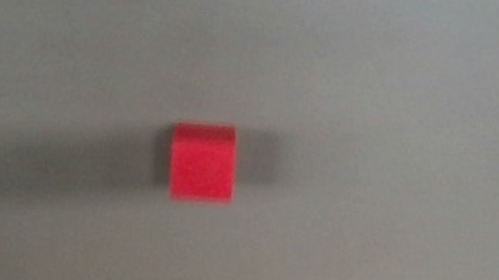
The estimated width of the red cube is 0.036 meters.
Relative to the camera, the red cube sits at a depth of 0.376 meters.
